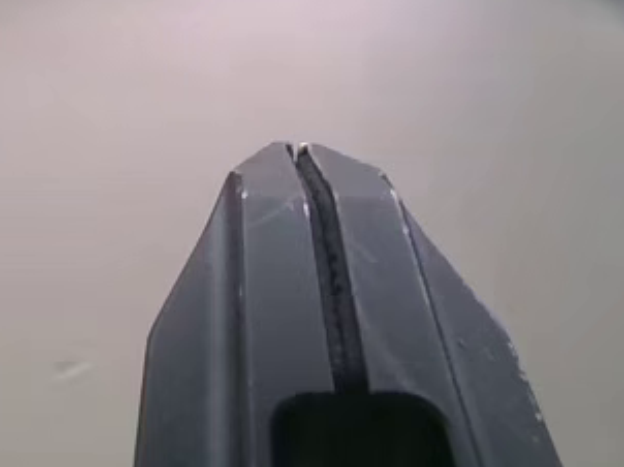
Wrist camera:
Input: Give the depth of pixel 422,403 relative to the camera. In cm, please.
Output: 6.3 centimeters
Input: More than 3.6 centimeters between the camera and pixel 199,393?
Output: yes
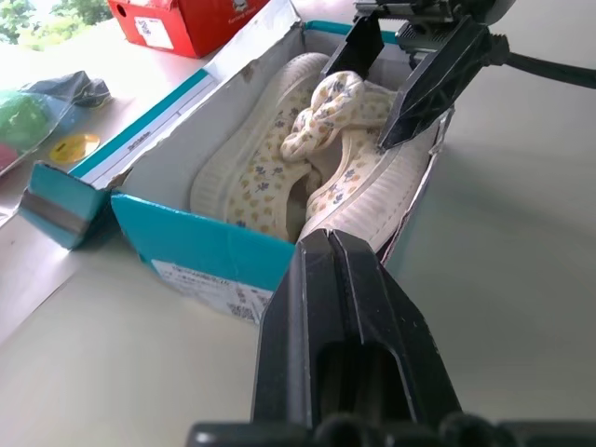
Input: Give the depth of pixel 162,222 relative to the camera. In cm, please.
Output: 17.0 centimeters
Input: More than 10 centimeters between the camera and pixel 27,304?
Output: yes
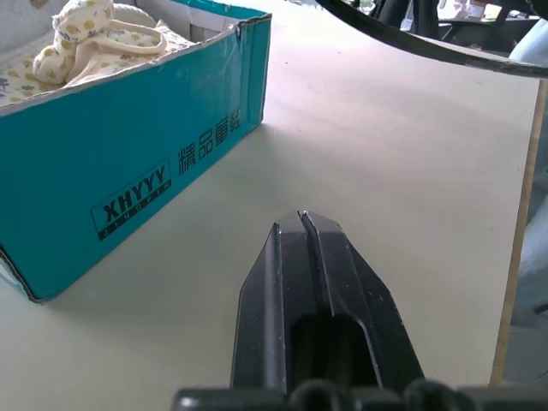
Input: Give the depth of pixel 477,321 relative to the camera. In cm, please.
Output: 16.7 centimeters
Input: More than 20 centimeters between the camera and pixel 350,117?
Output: yes
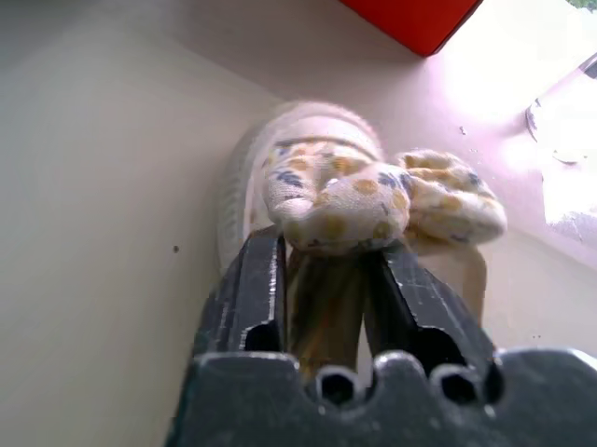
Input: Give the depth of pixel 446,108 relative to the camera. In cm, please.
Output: 28.0 centimeters
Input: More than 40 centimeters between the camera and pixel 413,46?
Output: no
